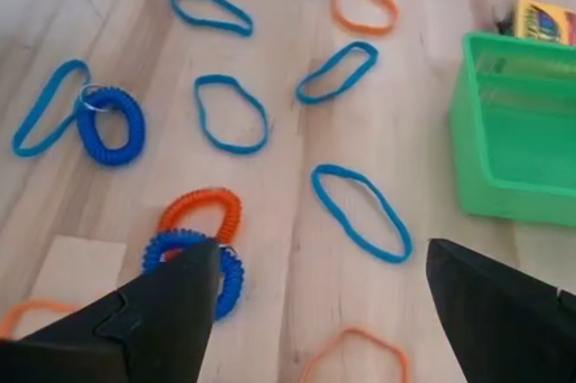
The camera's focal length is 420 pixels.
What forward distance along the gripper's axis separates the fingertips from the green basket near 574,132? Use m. about 0.204 meters
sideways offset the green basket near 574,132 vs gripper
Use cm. 19.7 centimeters right
